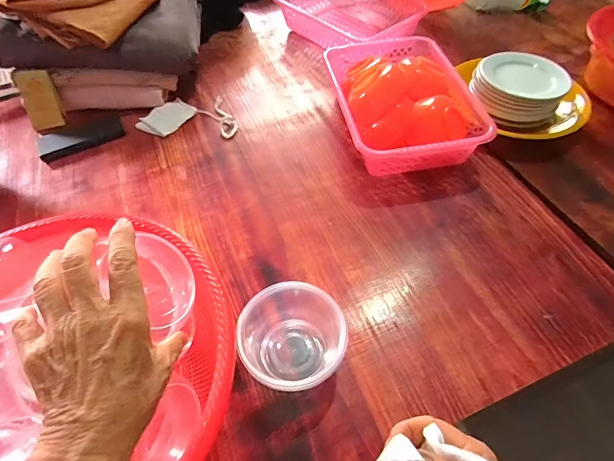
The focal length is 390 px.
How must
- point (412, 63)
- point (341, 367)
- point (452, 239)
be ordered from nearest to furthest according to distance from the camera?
point (341, 367) → point (452, 239) → point (412, 63)

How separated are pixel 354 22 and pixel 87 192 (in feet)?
2.347

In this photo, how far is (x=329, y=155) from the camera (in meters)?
0.668

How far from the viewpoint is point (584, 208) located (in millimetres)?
577

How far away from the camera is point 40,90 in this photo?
2.306 ft

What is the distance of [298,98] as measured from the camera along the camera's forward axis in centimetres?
77.1

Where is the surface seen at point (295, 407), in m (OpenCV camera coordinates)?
(-0.013, 0.195, 0.432)

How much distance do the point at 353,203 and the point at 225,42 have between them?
1.902ft

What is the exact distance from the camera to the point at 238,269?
1.774 feet

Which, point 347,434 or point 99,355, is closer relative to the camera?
point 99,355

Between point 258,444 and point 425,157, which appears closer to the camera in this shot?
point 258,444

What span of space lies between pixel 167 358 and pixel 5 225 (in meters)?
0.503

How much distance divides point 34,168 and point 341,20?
741 mm

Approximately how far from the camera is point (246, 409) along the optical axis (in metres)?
0.433

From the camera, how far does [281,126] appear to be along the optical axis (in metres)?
0.721

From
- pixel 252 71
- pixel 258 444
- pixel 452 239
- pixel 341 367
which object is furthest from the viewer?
pixel 252 71

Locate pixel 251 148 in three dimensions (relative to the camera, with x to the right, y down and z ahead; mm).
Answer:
(-97, -144, 687)

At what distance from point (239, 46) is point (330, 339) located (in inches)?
29.23

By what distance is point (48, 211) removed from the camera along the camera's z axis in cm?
61.4

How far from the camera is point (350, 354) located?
46.5cm

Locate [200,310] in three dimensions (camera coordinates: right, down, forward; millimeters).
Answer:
(-120, 90, 441)

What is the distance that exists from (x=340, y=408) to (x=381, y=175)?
1.162ft

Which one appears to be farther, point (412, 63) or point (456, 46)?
point (456, 46)
